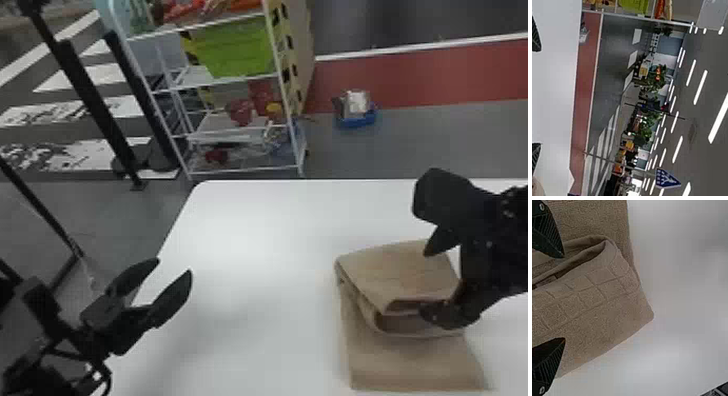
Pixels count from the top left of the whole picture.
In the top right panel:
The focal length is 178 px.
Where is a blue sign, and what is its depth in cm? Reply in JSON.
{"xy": [665, 179], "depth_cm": 326.9}
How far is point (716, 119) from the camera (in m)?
4.153
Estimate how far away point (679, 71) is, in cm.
1167.7
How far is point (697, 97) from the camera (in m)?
6.254
